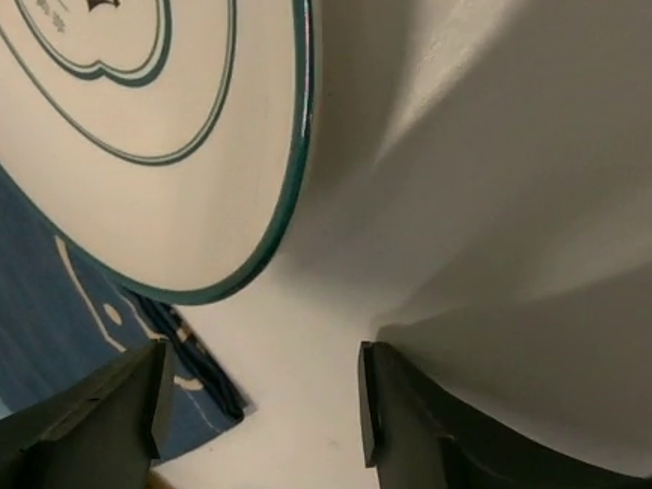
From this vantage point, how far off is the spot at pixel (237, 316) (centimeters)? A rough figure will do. Around 18 cm.
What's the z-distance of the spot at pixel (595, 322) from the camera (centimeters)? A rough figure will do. Around 11 cm.
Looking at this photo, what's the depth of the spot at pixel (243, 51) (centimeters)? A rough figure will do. Around 12 cm.
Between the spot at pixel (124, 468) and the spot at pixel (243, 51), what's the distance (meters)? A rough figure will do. Around 0.09 m.
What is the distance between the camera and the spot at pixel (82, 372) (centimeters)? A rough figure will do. Around 33 cm.
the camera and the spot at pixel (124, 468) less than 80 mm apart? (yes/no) No.
